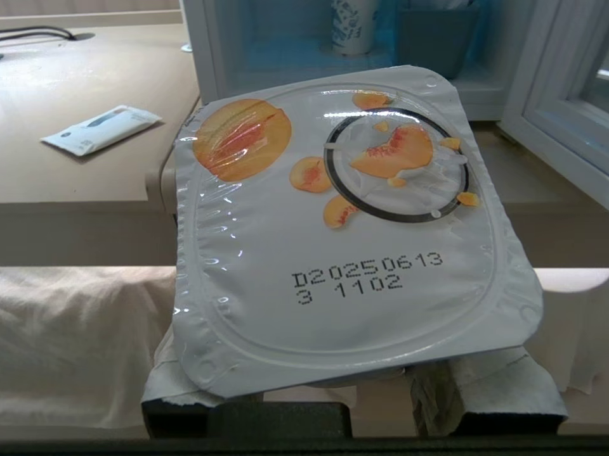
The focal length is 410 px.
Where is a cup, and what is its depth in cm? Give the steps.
Pixel: (348, 45)
Endpoints: (332, 27), (374, 27)
Apparent span = 374 - 332 = 42 px
Actual span ~ 5.3 cm
Distance from the camera = focal length * actual span / apparent span = 410 * 5.3 / 42 = 51.7 cm
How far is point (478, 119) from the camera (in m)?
0.482
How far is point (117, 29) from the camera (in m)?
0.928
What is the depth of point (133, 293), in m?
0.700
